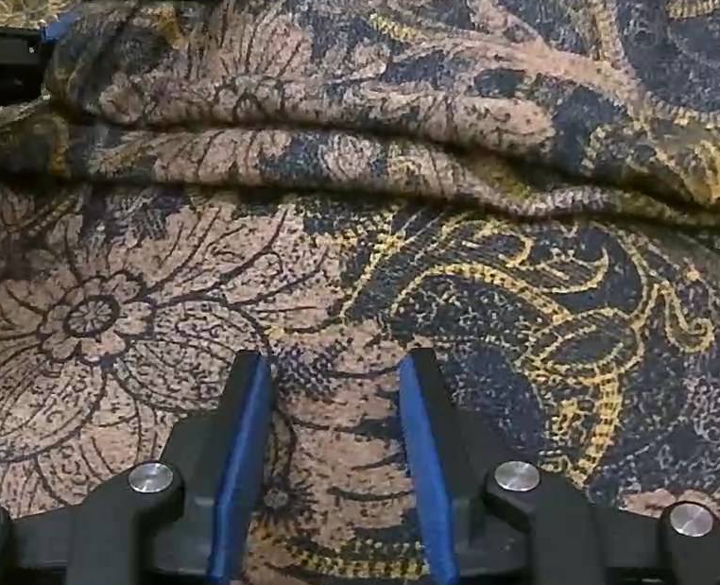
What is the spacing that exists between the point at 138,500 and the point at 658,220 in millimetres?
131

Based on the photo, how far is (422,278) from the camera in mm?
135

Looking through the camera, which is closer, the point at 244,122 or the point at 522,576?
the point at 522,576

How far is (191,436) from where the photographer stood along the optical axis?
3.54 inches

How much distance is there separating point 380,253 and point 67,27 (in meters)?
0.137

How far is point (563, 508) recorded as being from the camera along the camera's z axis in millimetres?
73

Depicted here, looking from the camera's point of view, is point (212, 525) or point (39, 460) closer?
point (212, 525)

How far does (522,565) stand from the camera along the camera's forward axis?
0.222 ft

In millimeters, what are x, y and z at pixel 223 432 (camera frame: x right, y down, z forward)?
(-22, 23, 91)

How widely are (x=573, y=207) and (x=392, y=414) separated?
67 mm

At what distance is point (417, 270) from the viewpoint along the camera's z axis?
0.137m

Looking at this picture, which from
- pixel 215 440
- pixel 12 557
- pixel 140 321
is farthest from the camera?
pixel 140 321

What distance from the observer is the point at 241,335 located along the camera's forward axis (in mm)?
129

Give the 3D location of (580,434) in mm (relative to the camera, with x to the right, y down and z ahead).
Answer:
(44, 29, 108)

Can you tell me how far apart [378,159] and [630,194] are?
0.214ft

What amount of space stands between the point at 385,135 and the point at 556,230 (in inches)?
1.96

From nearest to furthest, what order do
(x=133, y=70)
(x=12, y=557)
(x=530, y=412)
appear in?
1. (x=12, y=557)
2. (x=530, y=412)
3. (x=133, y=70)

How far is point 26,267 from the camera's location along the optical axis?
0.505 feet

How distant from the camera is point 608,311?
123mm

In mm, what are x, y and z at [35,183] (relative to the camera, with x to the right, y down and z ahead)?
(-109, -34, 170)

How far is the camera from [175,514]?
75mm

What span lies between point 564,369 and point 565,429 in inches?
0.53

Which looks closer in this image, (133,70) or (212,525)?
(212,525)
